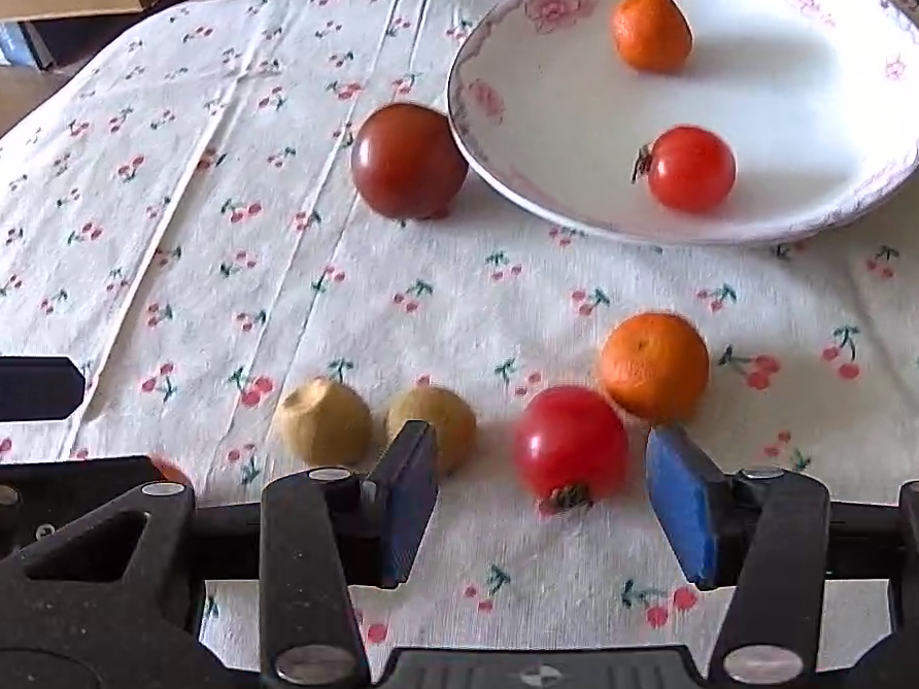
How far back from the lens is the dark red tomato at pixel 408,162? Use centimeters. Depth: 25.7 cm.
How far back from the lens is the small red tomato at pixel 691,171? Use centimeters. Depth: 24.0 cm.
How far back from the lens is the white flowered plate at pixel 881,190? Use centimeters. Depth: 21.4 cm.
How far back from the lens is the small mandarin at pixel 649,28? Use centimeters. Depth: 29.4 cm.
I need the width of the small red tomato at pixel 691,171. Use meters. Somewhere near 0.029 m.
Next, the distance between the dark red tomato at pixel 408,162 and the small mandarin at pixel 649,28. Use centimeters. Somewhere around 11.2 cm.
